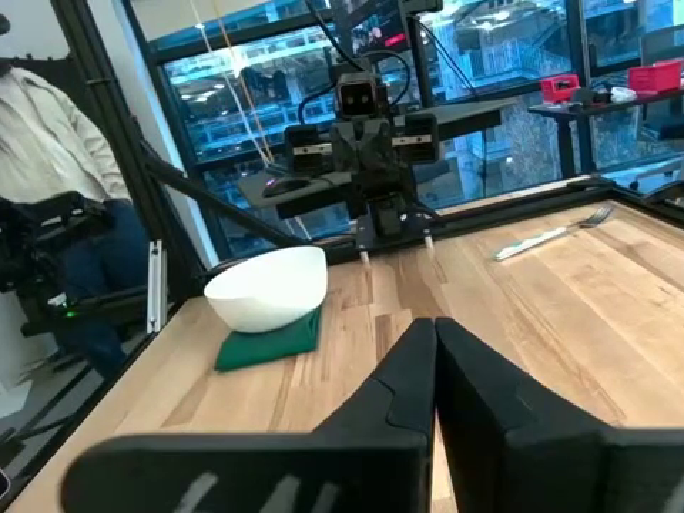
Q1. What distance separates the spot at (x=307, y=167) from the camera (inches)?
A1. 23.4

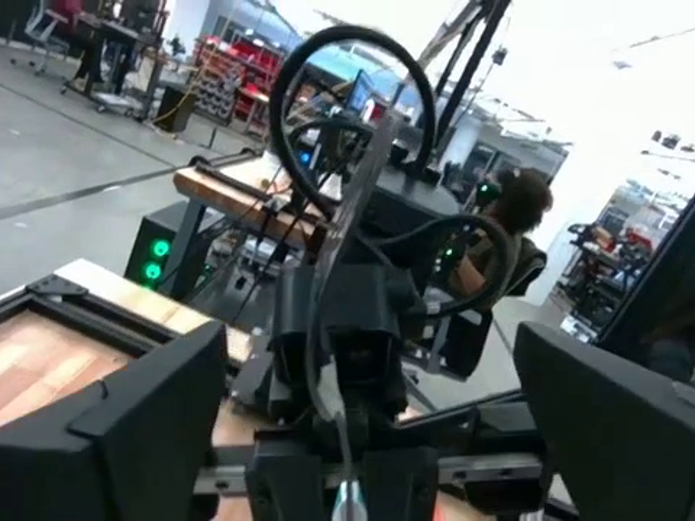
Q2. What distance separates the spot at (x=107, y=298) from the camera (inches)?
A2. 28.5

